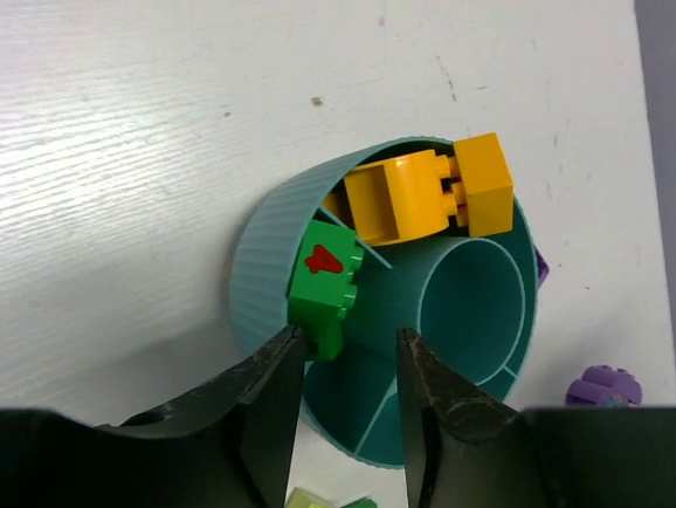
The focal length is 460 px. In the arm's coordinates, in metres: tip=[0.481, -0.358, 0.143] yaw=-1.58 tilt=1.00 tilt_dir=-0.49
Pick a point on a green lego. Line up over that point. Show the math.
Green lego: at (322, 285)
Going straight down, the gripper lands at: (312, 328)
Error right in the image ≈ 0.001 m
Error up in the image ≈ 0.016 m
Image right, in the arm's axes = (cos(yaw), sin(yaw)) = (cos(-1.58), sin(-1.58)) = (-0.009, -1.000)
Image up, in the arm's axes = (-sin(yaw), cos(yaw)) = (1.000, -0.009)
Move = error right × image right + error up × image up = 0.001 × (-0.009, -1.000) + 0.016 × (1.000, -0.009) = (0.016, -0.001) m
New position = tip + move = (0.481, -0.358) + (0.016, -0.001) = (0.497, -0.359) m
Length of the move = √(0.016² + (-0.001)²) = 0.016 m
Lined up before moving (within 0.02 m)? 0.016 < 0.02, so yes
